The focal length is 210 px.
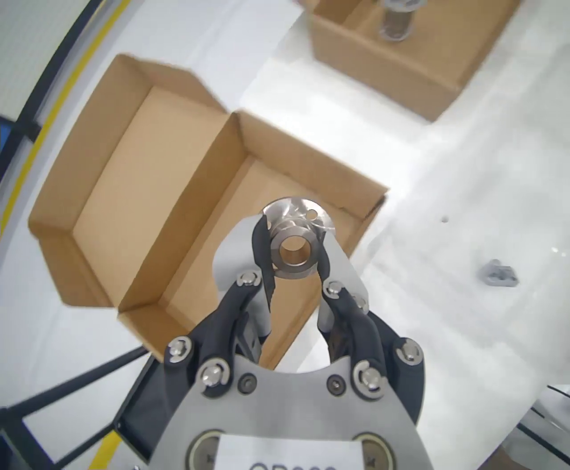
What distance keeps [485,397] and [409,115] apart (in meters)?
0.39

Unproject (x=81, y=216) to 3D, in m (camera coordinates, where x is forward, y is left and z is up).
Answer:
(0.333, 0.320, 0.032)

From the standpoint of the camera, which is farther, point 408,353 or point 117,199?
point 117,199

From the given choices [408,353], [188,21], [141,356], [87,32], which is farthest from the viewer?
[87,32]

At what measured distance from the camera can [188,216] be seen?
0.963ft

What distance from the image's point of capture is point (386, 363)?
7.1 cm

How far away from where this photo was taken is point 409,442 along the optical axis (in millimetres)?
48

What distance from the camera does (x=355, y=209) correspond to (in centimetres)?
26.6

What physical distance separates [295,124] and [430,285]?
0.941 feet

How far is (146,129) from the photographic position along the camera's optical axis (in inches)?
12.43

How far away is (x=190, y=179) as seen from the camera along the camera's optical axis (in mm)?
265

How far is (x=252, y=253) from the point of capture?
103mm

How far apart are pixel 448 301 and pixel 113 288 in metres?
0.44

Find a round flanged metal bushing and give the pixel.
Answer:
(294, 243)

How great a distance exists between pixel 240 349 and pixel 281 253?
70mm

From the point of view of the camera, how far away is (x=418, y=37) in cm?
28.0

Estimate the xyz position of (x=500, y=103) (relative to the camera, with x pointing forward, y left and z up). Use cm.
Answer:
(26.0, -30.6, 18.3)

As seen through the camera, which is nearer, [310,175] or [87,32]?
[310,175]
